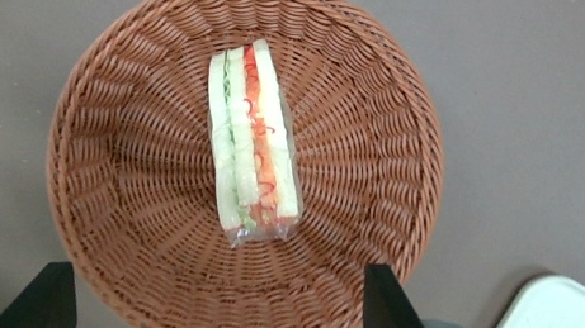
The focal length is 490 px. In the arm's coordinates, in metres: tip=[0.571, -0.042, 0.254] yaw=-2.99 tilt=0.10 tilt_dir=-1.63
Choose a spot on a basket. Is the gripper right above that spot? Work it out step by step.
Basket: at (131, 185)
Where the gripper would land: (233, 185)
Error right in the picture ~ -0.088 m
Error up in the picture ~ -0.022 m
Picture right, in the arm's axes = (cos(yaw), sin(yaw)) = (cos(-2.99), sin(-2.99)) = (-0.989, -0.151)
Picture up, in the arm's axes = (-sin(yaw), cos(yaw)) = (0.151, -0.989)
Move = error right * picture right + error up * picture up = -0.088 * (-0.989, -0.151) + (-0.022) * (0.151, -0.989) = (0.084, 0.035) m
New position = tip + move = (0.571, -0.042) + (0.084, 0.035) = (0.655, -0.007) m
Distance to move = sqrt(0.084**2 + 0.035**2) = 0.091 m
Lined up (within 0.02 m)? 0.091 >= 0.02, so no
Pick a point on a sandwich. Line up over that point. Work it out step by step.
Sandwich: at (253, 138)
Where the gripper would land: (233, 185)
Error right in the picture ~ 0.012 m
Error up in the picture ~ 0.026 m
Picture right, in the arm's axes = (cos(yaw), sin(yaw)) = (cos(-2.99), sin(-2.99)) = (-0.989, -0.151)
Picture up, in the arm's axes = (-sin(yaw), cos(yaw)) = (0.151, -0.989)
Move = error right * picture right + error up * picture up = 0.012 * (-0.989, -0.151) + 0.026 * (0.151, -0.989) = (-0.008, -0.028) m
New position = tip + move = (0.571, -0.042) + (-0.008, -0.028) = (0.563, -0.070) m
Distance to move = sqrt((-0.008)**2 + (-0.028)**2) = 0.029 m
Already lined up (within 0.02 m)? 0.029 >= 0.02, so no
